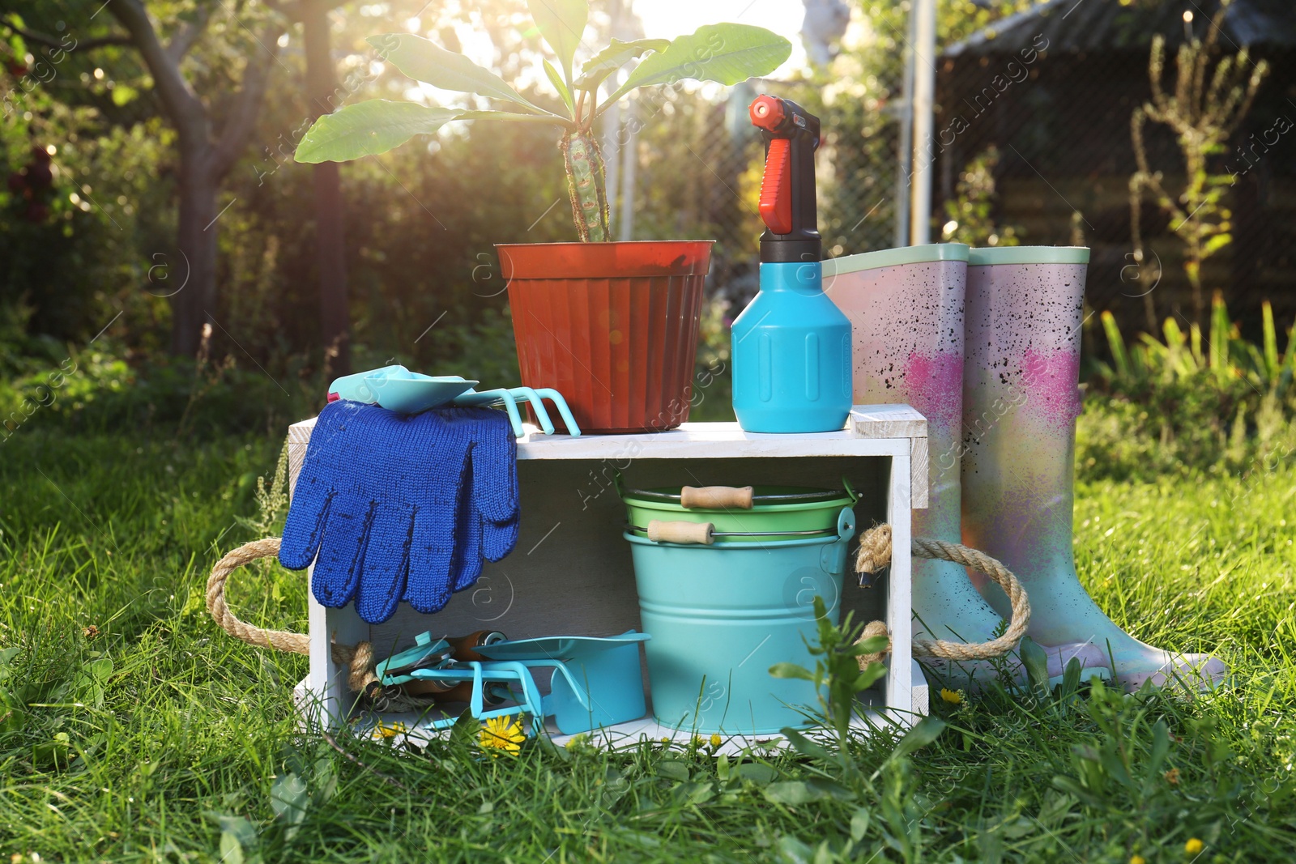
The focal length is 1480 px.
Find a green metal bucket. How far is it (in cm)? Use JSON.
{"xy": [753, 521], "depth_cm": 107.9}
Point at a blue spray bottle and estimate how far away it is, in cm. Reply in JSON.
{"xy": [790, 295], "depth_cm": 109.3}
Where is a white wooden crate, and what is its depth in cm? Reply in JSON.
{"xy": [595, 551], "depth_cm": 127.2}
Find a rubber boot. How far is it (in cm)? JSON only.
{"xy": [1037, 453], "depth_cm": 126.8}
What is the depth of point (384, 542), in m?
1.05
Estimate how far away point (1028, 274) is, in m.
1.25
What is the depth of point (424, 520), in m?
1.05
